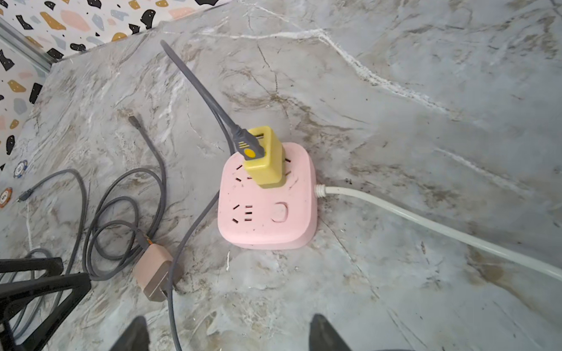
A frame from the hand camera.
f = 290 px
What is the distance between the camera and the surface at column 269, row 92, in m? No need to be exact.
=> 0.37
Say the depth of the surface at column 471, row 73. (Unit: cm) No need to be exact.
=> 30
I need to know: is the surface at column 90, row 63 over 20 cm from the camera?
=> Yes
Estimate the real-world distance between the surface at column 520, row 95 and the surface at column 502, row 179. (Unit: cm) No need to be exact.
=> 7
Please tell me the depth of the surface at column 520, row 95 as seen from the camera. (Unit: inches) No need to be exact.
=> 11
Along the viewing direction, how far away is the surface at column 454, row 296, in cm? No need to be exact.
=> 24
